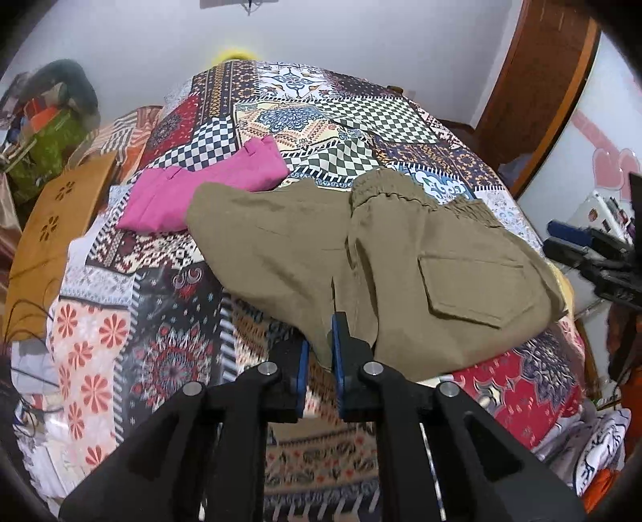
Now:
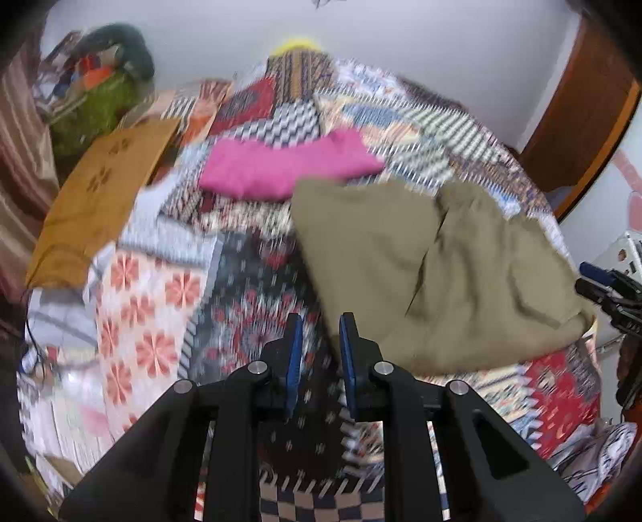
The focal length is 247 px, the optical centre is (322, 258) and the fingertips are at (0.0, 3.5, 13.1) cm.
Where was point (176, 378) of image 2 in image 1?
[113, 413]
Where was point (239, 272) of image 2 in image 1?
[156, 308]
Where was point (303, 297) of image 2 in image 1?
[204, 329]
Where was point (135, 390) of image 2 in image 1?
[87, 425]
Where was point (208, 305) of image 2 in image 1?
[130, 344]
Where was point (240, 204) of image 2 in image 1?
[158, 239]
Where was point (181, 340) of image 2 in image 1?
[112, 380]
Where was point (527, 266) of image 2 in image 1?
[442, 260]
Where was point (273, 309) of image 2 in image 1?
[183, 342]
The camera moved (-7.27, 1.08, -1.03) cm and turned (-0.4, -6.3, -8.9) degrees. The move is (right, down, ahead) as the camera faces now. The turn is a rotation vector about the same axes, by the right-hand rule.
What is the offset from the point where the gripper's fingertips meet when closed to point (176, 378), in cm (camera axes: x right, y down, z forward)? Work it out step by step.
In image 1: (113, 413)
Lens distortion: too large to triangulate
Estimated depth: about 15.6 cm
Right of the camera: about -11.7 cm
Down from the camera: about 9.6 cm
Offset = (right, down, depth) - fingertips = (-11.7, 9.6, 15.6) - (0.0, 3.5, 13.1) = (-11.7, 6.1, 2.5) cm
Between the fingers? no
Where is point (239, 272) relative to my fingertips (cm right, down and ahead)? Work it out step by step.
In image 1: (156, 308)
Lens distortion: too large to triangulate
Estimated depth: about 24.6 cm
Right of the camera: about -8.5 cm
Down from the camera: about 1.4 cm
Offset = (right, down, depth) - fingertips = (-8.5, 1.4, 24.6) - (0.0, 3.5, 13.1) = (-8.5, -2.1, 11.5) cm
Between the fingers? no
